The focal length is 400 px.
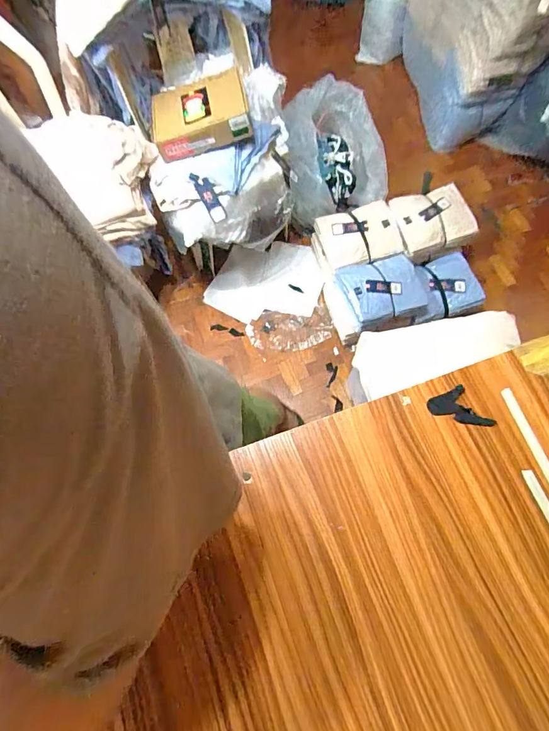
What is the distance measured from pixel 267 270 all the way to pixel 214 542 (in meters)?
1.181

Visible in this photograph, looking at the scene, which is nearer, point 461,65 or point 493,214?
point 461,65

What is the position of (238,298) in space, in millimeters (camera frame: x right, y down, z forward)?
(-133, -247, 1479)

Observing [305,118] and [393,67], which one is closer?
[305,118]

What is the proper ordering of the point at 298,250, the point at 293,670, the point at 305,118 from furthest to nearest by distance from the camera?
the point at 298,250, the point at 305,118, the point at 293,670

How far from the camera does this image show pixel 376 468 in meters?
0.484

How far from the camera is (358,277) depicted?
4.234 feet

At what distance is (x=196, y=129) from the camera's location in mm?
1101

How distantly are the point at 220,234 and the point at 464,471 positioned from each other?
0.953 m

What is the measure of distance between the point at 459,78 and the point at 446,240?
0.624 m

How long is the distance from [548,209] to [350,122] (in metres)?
0.824

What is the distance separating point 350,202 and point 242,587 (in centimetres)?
134.6

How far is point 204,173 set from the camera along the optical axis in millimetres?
1145

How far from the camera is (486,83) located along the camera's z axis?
1.411 m

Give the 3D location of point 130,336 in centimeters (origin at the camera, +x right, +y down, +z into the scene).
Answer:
(-4.5, -0.9, 12.4)

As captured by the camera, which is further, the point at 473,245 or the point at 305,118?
the point at 473,245

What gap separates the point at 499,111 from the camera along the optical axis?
58.92 inches

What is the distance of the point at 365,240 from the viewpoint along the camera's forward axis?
4.458ft

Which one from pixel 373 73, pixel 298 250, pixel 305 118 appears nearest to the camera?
pixel 305 118

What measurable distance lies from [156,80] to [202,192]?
1.199 feet

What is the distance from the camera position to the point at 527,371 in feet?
1.651

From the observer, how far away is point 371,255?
1.361m

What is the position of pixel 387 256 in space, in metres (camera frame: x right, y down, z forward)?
(0.380, -0.367, 1.350)
